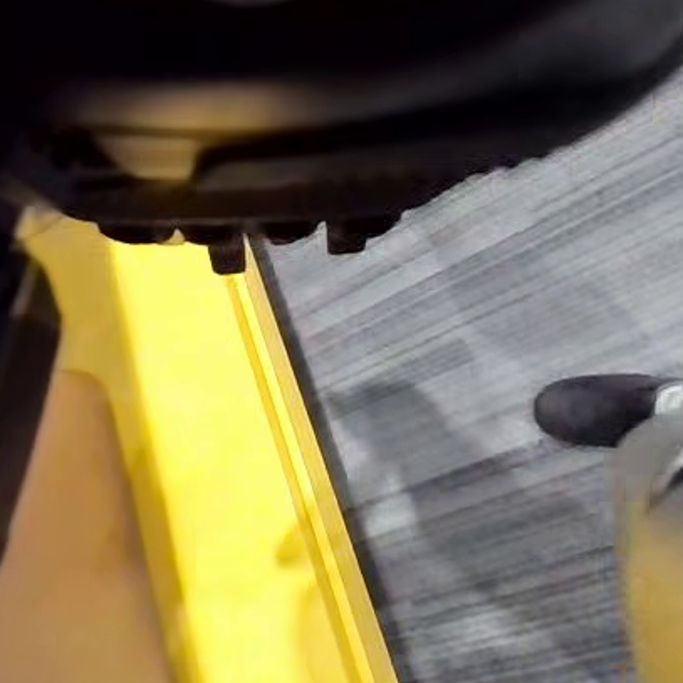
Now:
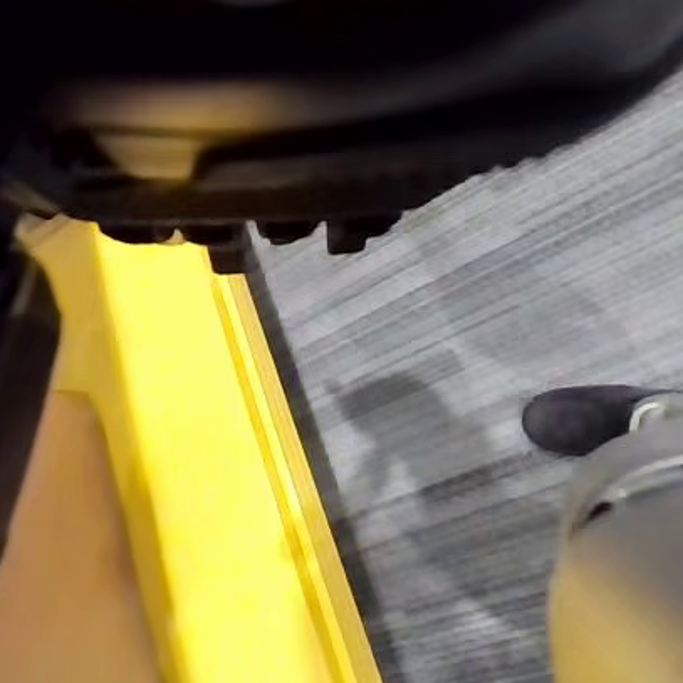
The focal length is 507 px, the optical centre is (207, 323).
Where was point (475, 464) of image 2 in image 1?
[486, 453]
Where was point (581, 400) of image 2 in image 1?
[593, 389]
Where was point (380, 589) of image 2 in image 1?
[388, 580]
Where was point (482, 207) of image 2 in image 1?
[493, 196]
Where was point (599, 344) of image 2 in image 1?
[612, 333]
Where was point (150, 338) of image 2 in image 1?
[159, 323]
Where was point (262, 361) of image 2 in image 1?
[273, 346]
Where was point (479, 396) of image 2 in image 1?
[489, 386]
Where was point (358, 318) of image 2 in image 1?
[367, 307]
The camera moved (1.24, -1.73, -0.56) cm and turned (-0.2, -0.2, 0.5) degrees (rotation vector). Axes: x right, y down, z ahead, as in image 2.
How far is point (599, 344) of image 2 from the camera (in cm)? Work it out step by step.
Same point in image 1: (612, 333)
Lens distortion: small
Without the rotation = (612, 333) rotated by (0.2, 0.2, -0.5) degrees = (615, 328)
Shift in x = 615 - 599 = 16 px
Pixels from centre = 615 - 207 = 408 px
Depth = (focal length * move right - pixels from centre * move ahead) / shift = (507 * 1.24 - 408 * (-0.56)) / 16 = (628.68 - (-228.48)) / 16 = 857.16 / 16 = 53.6 cm
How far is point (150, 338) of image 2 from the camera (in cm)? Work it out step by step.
Same point in image 1: (159, 323)
Lens distortion: small
Without the rotation = (159, 323) rotated by (0.2, 0.2, -0.5) degrees = (161, 322)
Shift in y = 322 - 338 = -16 px
Pixels from centre = 322 - 323 = -1 px
Depth = (focal length * move down - pixels from centre * move ahead) / shift = (507 * (-1.73) - (-1) * (-0.56)) / (-16) = (-877.11 - 0.56) / (-16) = -877.67 / (-16) = 54.9 cm
